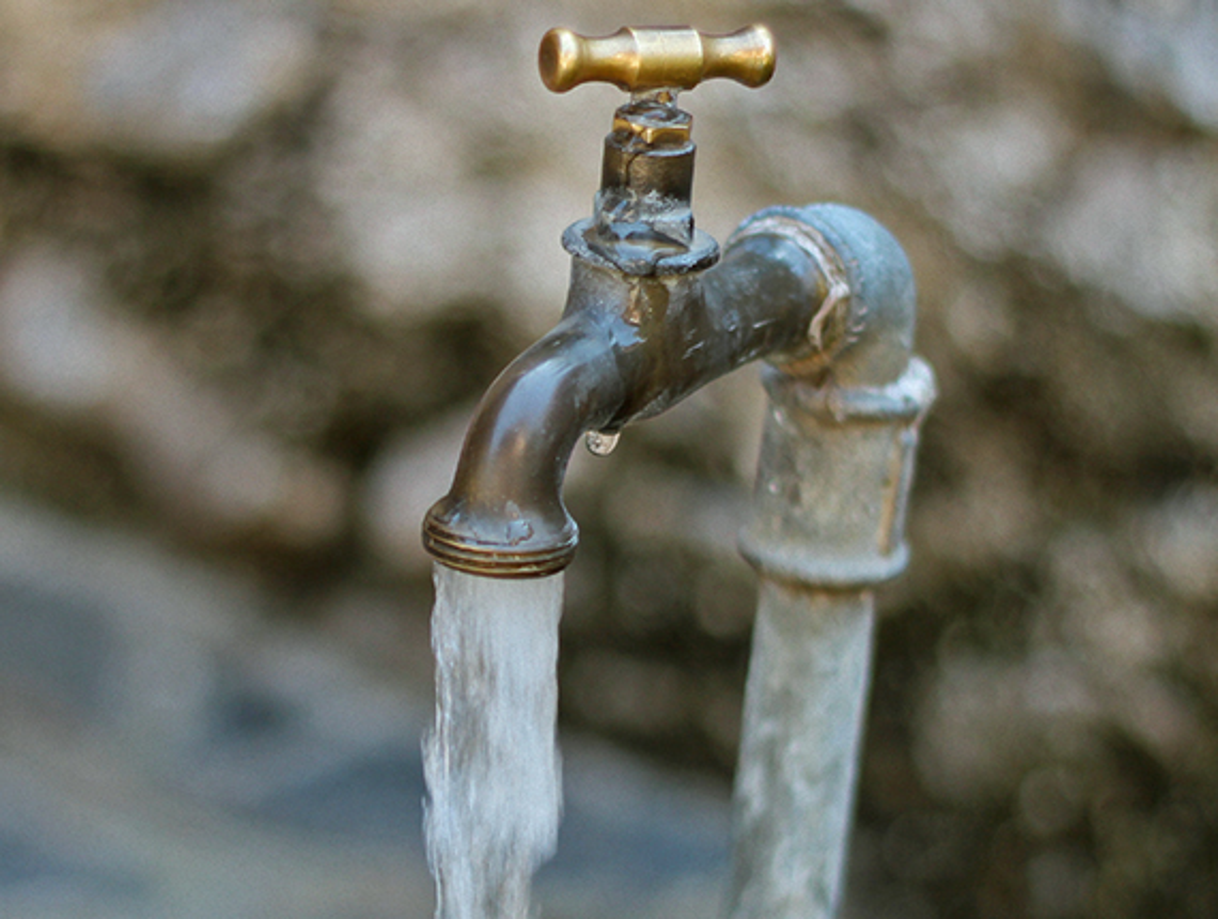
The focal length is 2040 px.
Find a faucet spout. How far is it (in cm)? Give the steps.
Location: (607, 390)
Endpoints: (428, 548), (783, 236)
Apparent span = sqrt((783 - 428)**2 + (548 - 236)**2) = 473 px
True span ~ 8.0 cm
Depth = focal length * true span / apparent span = 2040 * 8.0 / 473 = 34.5 cm
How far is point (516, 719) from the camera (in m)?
0.35
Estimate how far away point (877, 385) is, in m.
0.41
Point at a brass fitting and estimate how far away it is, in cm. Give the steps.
Location: (657, 58)
Endpoints: (539, 60), (772, 56)
Apparent span = sqrt((772 - 539)**2 + (60 - 56)**2) = 233 px
True span ~ 3.8 cm
Depth = focal length * true span / apparent span = 2040 * 3.8 / 233 = 33.3 cm
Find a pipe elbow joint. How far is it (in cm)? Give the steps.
Location: (851, 296)
Endpoints: (815, 206), (881, 385)
Apparent span = sqrt((881 - 815)**2 + (385 - 206)**2) = 191 px
True span ~ 3.7 cm
Depth = focal length * true span / apparent span = 2040 * 3.7 / 191 = 39.5 cm
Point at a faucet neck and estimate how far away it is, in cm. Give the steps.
Location: (648, 193)
Endpoints: (646, 274), (650, 95)
Apparent span = sqrt((650 - 646)**2 + (274 - 95)**2) = 179 px
True span ~ 3.1 cm
Depth = focal length * true span / apparent span = 2040 * 3.1 / 179 = 35.3 cm
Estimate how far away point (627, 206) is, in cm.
35.0
